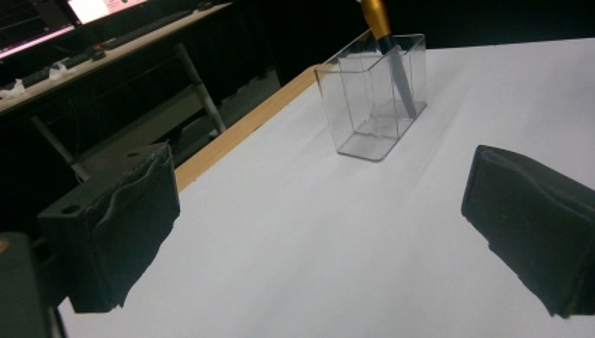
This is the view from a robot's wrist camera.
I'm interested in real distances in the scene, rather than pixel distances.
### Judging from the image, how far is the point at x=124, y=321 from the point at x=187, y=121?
222.9 centimetres

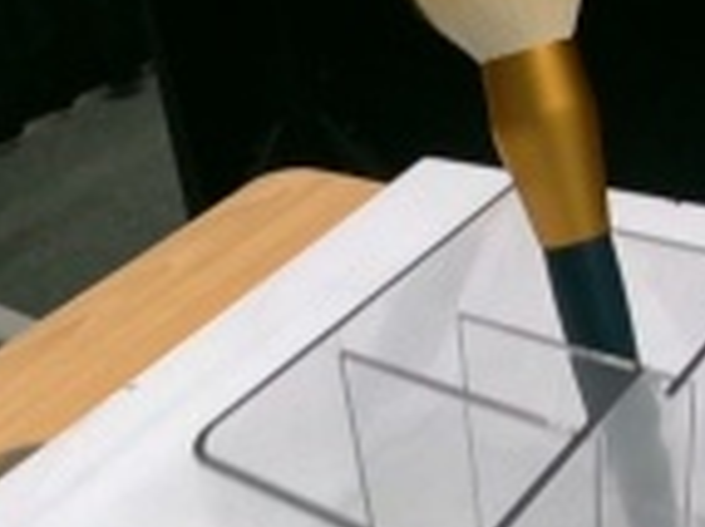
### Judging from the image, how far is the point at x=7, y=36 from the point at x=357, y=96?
131.3 centimetres

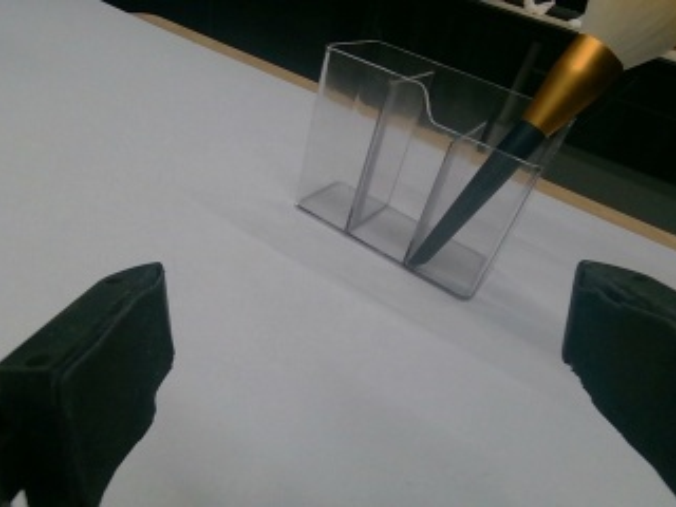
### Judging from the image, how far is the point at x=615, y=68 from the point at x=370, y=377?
18.8 centimetres

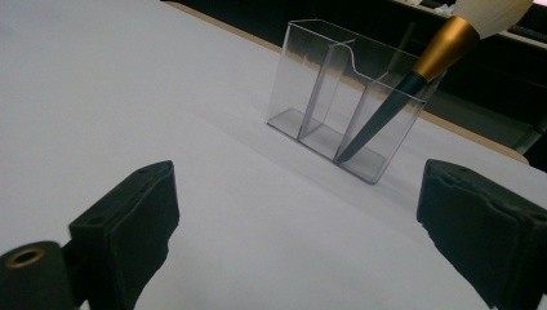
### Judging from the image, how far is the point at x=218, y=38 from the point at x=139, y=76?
21.5 centimetres

